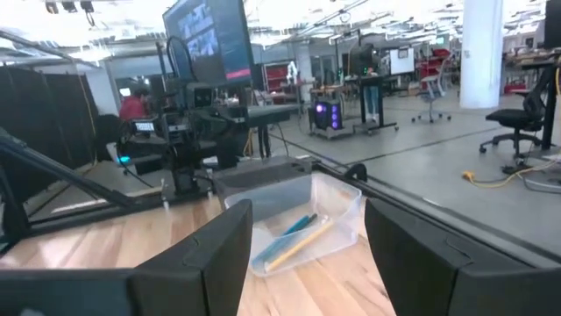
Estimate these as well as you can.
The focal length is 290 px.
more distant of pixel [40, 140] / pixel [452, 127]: pixel [452, 127]
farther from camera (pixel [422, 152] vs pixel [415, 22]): pixel [415, 22]
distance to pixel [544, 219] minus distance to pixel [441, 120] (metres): -3.1
